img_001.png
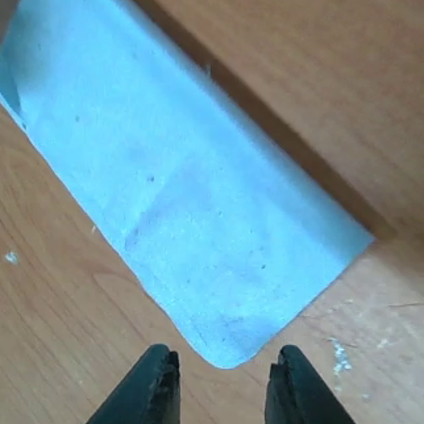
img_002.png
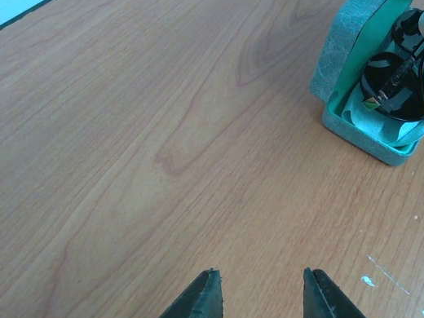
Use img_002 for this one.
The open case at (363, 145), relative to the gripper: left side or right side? Right.
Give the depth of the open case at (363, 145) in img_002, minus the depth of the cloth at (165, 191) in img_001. 6.3 centimetres.
